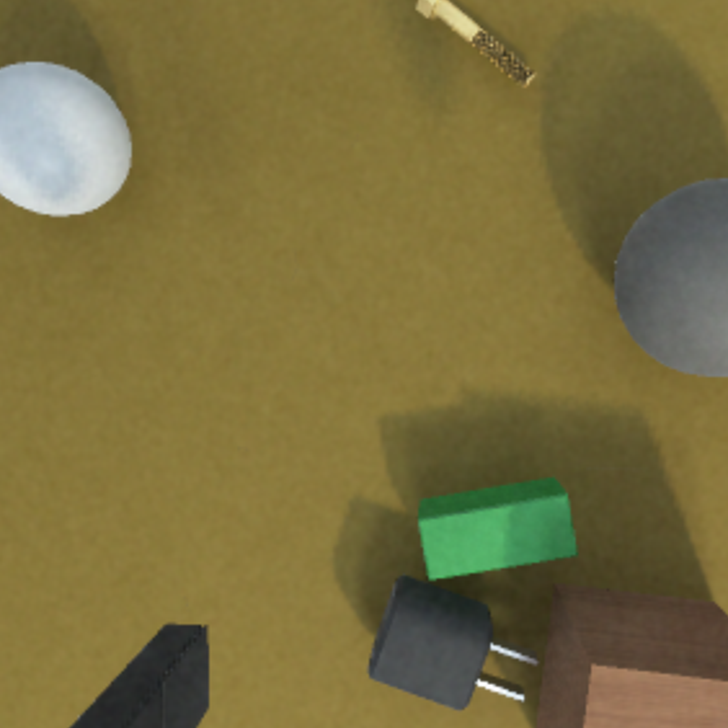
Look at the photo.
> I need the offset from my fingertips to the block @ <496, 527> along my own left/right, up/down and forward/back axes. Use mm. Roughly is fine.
Right by 12 millimeters; up by 2 millimeters; forward by 81 millimeters
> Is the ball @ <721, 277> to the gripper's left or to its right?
Right
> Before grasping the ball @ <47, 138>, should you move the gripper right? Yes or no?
No
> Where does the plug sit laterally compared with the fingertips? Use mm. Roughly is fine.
Left by 6 millimeters
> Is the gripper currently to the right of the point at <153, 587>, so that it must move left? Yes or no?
Yes
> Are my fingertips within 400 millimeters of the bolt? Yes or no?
Yes
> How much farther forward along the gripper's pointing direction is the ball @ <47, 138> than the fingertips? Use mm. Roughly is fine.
Around 65 millimeters
